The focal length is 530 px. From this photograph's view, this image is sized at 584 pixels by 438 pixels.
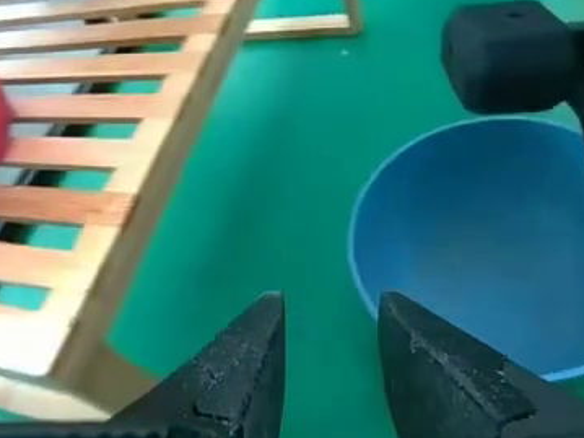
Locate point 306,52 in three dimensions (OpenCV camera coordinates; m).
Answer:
(0.014, -0.157, 0.499)

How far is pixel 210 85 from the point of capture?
243 mm

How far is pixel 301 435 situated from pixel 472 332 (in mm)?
115

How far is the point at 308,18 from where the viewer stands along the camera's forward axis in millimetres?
514

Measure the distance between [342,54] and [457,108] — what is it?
12.7 cm

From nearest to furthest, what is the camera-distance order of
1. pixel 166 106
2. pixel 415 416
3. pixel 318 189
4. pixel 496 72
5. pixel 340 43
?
pixel 415 416, pixel 496 72, pixel 166 106, pixel 318 189, pixel 340 43

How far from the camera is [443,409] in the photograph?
0.239 feet

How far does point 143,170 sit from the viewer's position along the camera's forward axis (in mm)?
205

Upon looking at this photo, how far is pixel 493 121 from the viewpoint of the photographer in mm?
297

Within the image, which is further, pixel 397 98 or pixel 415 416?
pixel 397 98

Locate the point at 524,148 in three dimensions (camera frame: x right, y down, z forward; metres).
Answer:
(0.132, -0.040, 0.300)

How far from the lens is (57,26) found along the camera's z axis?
0.991 feet

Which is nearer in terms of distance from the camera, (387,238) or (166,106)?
(166,106)

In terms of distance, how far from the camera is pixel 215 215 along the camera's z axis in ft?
1.361

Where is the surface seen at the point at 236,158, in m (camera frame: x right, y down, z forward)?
(-0.047, -0.051, 0.444)

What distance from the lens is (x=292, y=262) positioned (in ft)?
1.218

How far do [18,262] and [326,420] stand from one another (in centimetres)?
19.3

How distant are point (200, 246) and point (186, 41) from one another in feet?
0.608

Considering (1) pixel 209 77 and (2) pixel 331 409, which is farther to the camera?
(2) pixel 331 409

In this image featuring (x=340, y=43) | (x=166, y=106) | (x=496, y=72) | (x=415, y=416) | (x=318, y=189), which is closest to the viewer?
(x=415, y=416)

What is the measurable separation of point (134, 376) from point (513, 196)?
0.237 m

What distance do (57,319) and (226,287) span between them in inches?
8.01

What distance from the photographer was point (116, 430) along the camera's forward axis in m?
0.035
